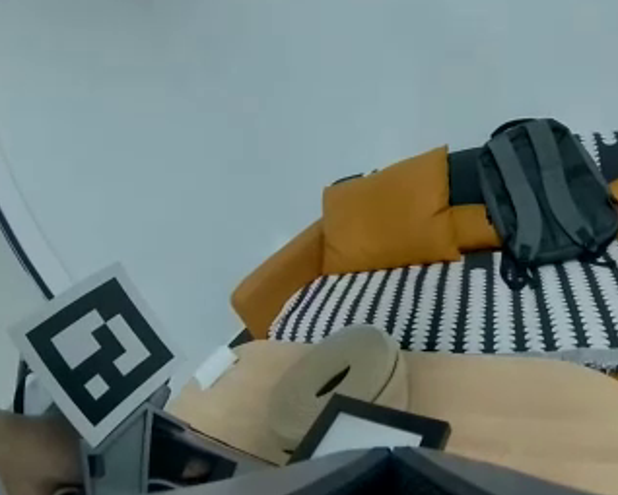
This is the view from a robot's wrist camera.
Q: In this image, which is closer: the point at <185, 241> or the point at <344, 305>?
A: the point at <344, 305>
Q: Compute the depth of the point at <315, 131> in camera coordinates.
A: 1.25 m
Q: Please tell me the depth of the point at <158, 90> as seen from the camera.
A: 1.44 m
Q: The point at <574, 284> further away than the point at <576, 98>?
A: no
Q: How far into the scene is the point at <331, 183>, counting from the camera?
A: 1.32 m
